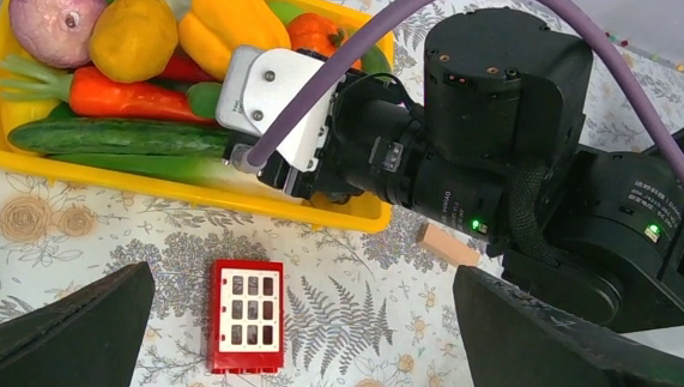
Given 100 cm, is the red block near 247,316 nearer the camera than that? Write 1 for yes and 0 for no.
1
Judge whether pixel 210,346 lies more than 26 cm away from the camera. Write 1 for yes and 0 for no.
1
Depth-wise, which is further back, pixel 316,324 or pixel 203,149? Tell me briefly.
Between pixel 316,324 and pixel 203,149, the more distant from the lens is pixel 316,324.
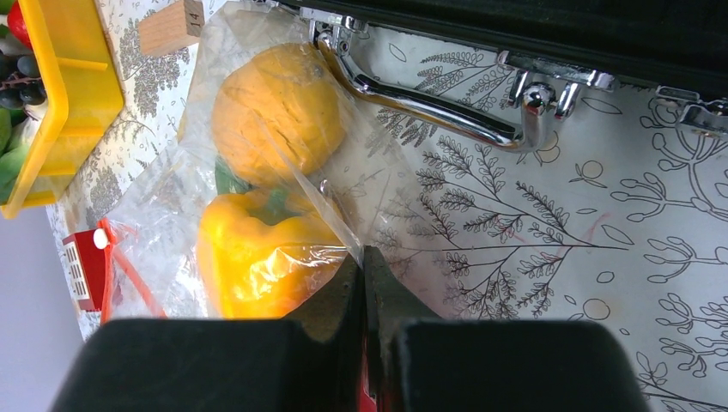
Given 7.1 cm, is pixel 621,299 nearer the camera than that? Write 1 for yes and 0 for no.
0
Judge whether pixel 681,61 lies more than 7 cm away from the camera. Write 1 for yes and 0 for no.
1
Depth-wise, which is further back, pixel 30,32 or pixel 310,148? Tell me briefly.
Between pixel 30,32 and pixel 310,148, the more distant from the lens is pixel 30,32.
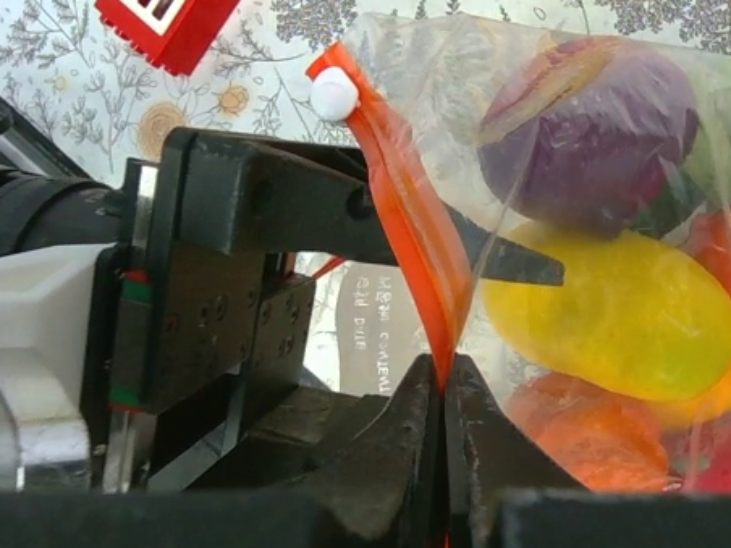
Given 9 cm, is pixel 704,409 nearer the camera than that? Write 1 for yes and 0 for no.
0
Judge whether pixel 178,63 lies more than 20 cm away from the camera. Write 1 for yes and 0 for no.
1
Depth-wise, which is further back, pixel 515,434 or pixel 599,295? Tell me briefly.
Between pixel 515,434 and pixel 599,295, the more distant from the lens is pixel 599,295.
